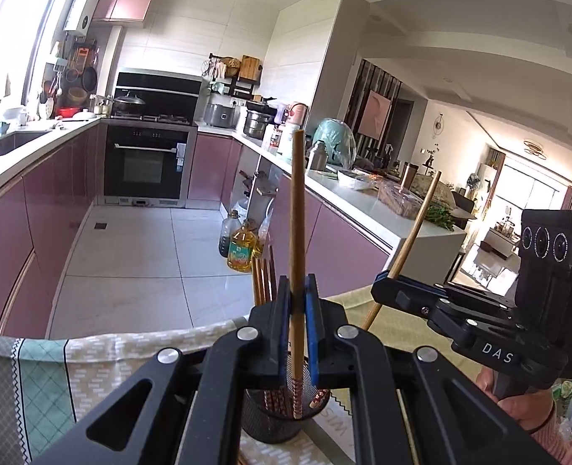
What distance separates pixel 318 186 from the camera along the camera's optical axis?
1.080m

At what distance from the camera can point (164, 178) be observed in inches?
81.89

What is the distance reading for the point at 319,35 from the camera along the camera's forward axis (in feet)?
5.007

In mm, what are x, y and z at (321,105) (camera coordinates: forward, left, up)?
(1673, -249, 905)

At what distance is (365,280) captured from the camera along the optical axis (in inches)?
33.88

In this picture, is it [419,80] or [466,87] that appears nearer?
[466,87]

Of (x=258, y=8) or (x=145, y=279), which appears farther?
(x=258, y=8)

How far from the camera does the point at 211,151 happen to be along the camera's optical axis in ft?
7.053

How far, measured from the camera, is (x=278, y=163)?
1385 millimetres

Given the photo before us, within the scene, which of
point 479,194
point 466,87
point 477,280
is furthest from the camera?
point 479,194

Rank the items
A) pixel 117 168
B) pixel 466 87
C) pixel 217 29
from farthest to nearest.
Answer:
pixel 466 87, pixel 217 29, pixel 117 168

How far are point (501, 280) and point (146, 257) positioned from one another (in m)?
5.043

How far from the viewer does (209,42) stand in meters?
2.032

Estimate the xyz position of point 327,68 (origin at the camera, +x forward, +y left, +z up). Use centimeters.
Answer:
(153.8, -28.4, 115.1)

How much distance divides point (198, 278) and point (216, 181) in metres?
1.105

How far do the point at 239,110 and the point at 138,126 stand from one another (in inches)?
39.77

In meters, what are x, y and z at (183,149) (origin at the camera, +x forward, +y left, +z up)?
(2.021, 0.893, 0.704)

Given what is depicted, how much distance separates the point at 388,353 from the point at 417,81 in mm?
4597

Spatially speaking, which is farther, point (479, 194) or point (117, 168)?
point (479, 194)

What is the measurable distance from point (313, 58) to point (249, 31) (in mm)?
1168

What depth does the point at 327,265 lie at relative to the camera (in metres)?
1.047

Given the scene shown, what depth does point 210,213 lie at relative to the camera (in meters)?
2.367

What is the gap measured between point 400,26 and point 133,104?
264.8cm
